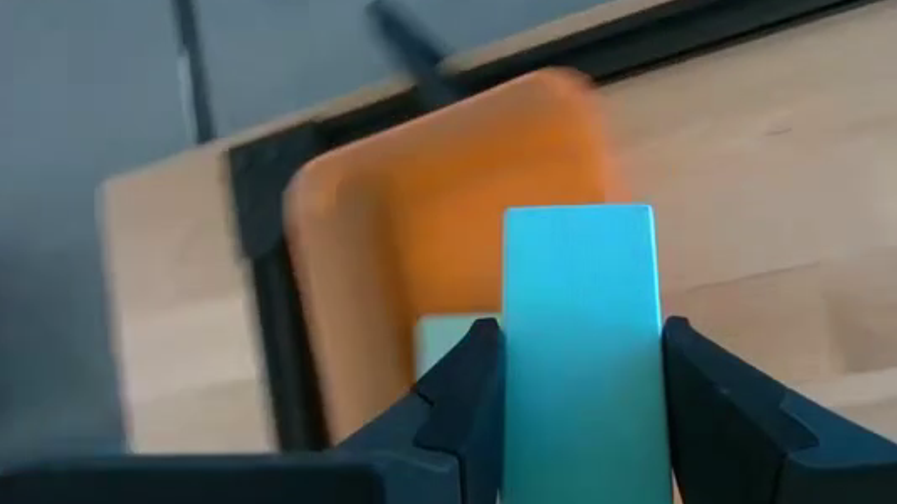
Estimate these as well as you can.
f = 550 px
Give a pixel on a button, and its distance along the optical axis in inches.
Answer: I don't see any button in this image.
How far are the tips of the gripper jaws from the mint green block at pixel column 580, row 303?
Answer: 0.6 inches
